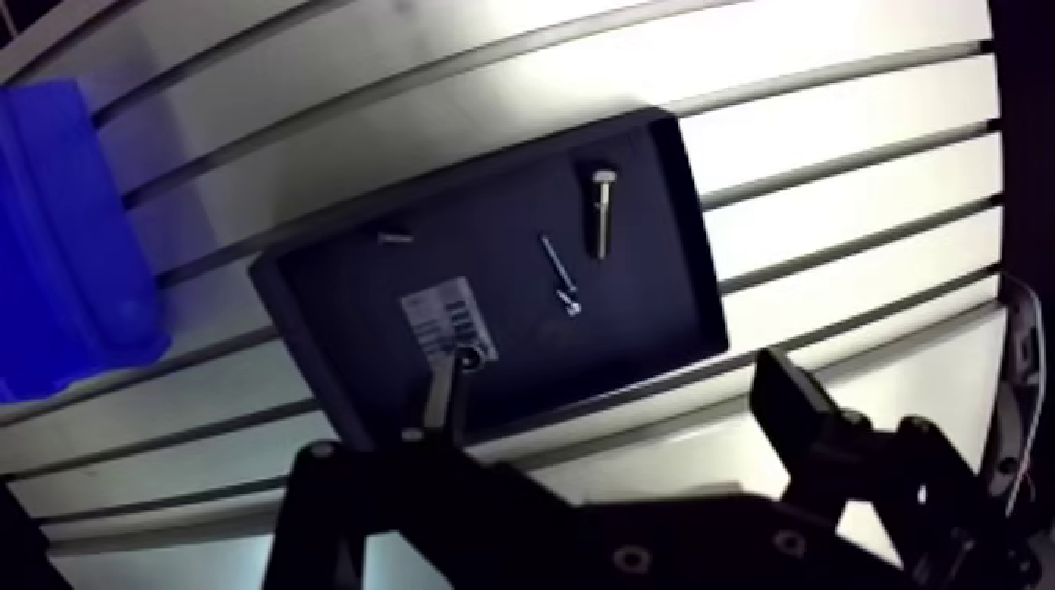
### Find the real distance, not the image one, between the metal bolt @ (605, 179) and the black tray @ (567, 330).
Approximately 3.3 in.

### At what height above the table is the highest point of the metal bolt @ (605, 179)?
Its top is 0.9 in up.

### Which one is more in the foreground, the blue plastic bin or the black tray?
Should be the blue plastic bin.

